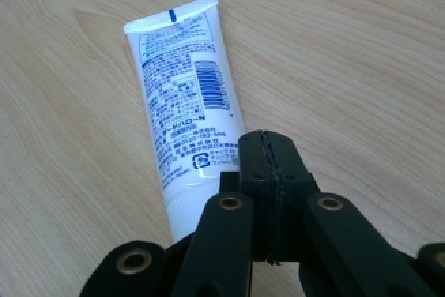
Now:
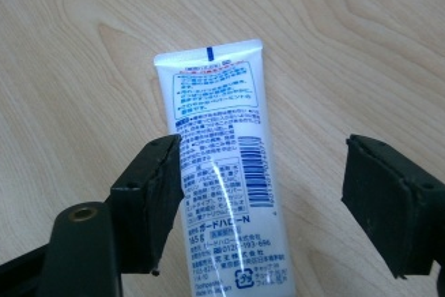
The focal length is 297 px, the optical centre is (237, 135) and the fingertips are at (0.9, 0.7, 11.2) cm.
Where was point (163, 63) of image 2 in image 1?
[132, 29]
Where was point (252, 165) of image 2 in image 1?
[207, 80]
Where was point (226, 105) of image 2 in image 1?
[183, 42]
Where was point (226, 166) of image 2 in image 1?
[184, 83]
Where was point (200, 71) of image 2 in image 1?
[164, 29]
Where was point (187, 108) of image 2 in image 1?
[150, 52]
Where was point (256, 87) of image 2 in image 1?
[211, 29]
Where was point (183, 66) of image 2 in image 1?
[149, 28]
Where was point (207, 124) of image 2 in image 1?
[167, 58]
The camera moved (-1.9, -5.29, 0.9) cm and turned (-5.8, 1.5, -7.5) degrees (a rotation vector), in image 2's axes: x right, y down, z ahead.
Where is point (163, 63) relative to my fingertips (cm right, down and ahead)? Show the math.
Same point in image 1: (132, 29)
Lens distortion: small
Without the rotation = (132, 29) rotated by (5.8, -1.5, 7.5) degrees = (136, -22)
Parallax in y = -22 - 63 = -85 px
Pixels from centre = -22 - 135 = -157 px
Depth = (focal length * move down - pixels from centre * move ahead) / parallax = (297 * (-5.29) - (-157) * 0.9) / (-85) = (-1571.13 - (-141.3)) / (-85) = -1429.83 / (-85) = 16.8 cm
Right of the camera = (x - centre x) * depth / focal length = (163 - 237) * 16.8 / 297 = -4.2 cm
Down from the camera = (y - centre y) * depth / focal length = (63 - 135) * 16.8 / 297 = -4.1 cm
From the fingertips = (right, down, depth) - fingertips = (-4.2, -4.1, 16.8) - (0.9, 0.7, 11.2) = (-5.1, -4.8, 5.6) cm
Is that point where the fingertips would close? no
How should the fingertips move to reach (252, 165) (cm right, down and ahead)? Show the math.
Same point in image 1: (207, 80)
Lens distortion: small
Without the rotation = (207, 80) rotated by (5.8, -1.5, 7.5) degrees = (208, 44)
Parallax in y = 44 - 165 = -121 px
Pixels from centre = 44 - 135 = -91 px
Depth = (focal length * move down - pixels from centre * move ahead) / parallax = (297 * (-5.29) - (-91) * 0.9) / (-121) = (-1571.13 - (-81.9)) / (-121) = -1489.23 / (-121) = 12.3 cm
Right of the camera = (x - centre x) * depth / focal length = (252 - 237) * 12.3 / 297 = 0.6 cm
Down from the camera = (y - centre y) * depth / focal length = (165 - 135) * 12.3 / 297 = 1.2 cm
From the fingertips = (right, down, depth) - fingertips = (0.6, 1.2, 12.3) - (0.9, 0.7, 11.2) = (-0.3, 0.5, 1.1) cm
Is that point where the fingertips would close? maybe
